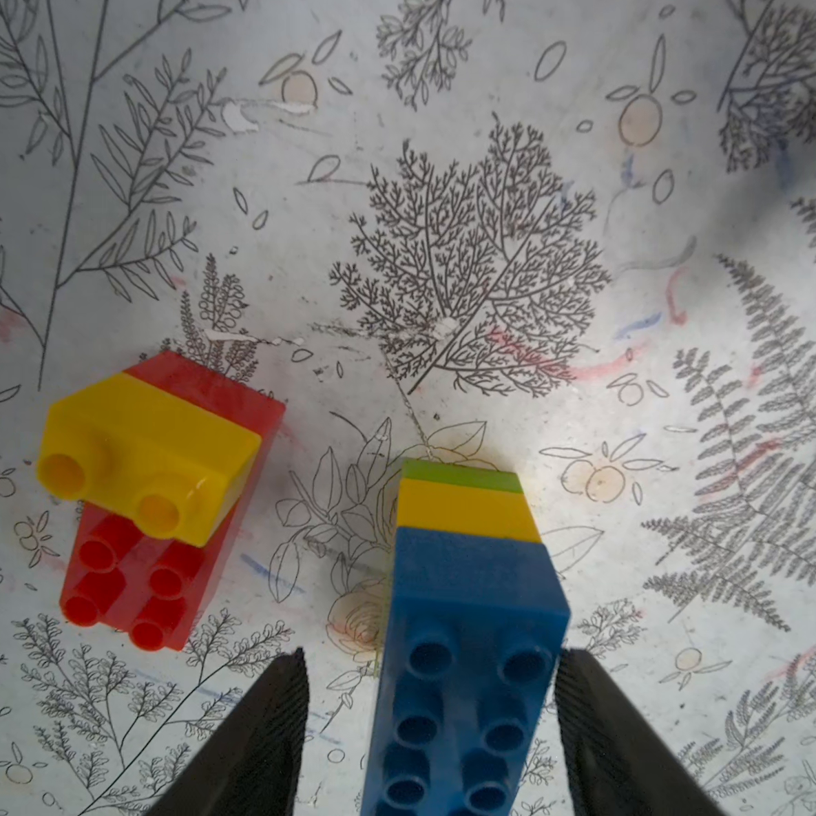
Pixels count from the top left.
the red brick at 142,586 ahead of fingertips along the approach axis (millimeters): 19
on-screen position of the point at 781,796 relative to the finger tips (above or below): below
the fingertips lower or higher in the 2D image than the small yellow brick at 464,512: lower
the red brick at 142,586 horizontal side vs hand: left
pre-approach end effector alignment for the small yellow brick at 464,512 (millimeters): right by 9 and up by 22
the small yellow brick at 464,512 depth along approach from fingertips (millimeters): 21
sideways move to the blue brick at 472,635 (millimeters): right by 8
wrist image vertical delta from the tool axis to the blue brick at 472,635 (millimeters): up by 19
